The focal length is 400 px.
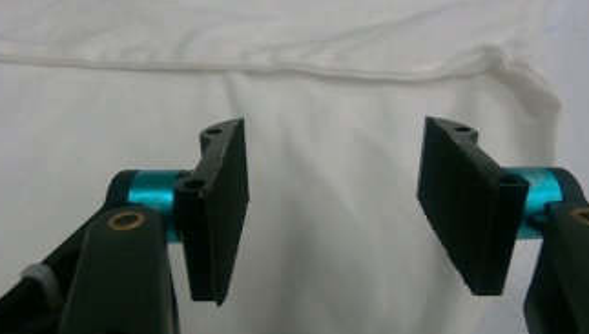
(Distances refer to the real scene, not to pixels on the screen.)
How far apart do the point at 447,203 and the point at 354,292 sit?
4.3 cm

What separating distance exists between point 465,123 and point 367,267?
0.238 feet

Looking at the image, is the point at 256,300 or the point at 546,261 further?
the point at 256,300

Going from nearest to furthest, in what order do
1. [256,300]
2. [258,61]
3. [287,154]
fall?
[256,300], [287,154], [258,61]

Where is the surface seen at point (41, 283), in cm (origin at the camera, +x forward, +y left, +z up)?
(6.6, 4.2, -1.9)

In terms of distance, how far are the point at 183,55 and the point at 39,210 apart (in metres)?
0.083

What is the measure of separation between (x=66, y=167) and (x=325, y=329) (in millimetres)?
103

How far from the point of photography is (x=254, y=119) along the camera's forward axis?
0.505 ft

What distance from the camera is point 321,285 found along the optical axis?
0.396 ft

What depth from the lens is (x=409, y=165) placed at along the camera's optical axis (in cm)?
14.5

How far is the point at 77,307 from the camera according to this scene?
0.053 m

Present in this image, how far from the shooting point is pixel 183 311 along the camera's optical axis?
115 mm

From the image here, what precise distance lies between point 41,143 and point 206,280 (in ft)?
0.346

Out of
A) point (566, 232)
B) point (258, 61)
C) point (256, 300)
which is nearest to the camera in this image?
point (566, 232)

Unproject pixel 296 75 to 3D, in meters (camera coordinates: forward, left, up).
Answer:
(0.167, -0.001, 0.038)

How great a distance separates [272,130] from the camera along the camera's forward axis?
0.152m

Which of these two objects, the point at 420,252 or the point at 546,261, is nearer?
the point at 546,261

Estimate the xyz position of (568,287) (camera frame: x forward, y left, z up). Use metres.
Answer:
(0.062, -0.044, -0.019)

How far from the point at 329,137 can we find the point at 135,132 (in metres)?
0.072

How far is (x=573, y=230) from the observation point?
6.8 cm

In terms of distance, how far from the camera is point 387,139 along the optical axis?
151mm

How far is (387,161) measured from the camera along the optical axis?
0.478 ft

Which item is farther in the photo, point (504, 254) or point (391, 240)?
point (391, 240)
